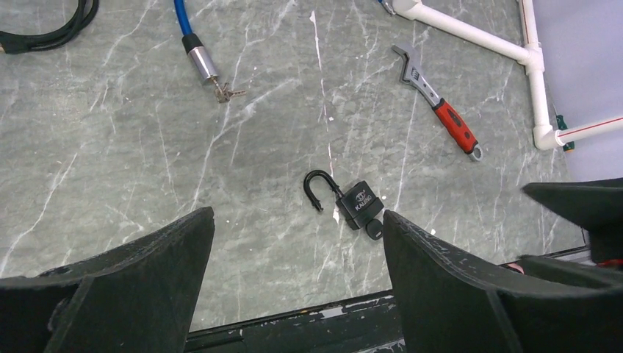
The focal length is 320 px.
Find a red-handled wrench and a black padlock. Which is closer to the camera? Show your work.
Red-handled wrench: at (411, 77), depth ≈ 53.1 cm
Black padlock: at (360, 205), depth ≈ 43.1 cm
Compare the depths: 43.1 < 53.1
Closer: black padlock
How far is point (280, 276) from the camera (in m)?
0.398
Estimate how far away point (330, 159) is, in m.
0.456
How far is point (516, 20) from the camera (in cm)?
71.9
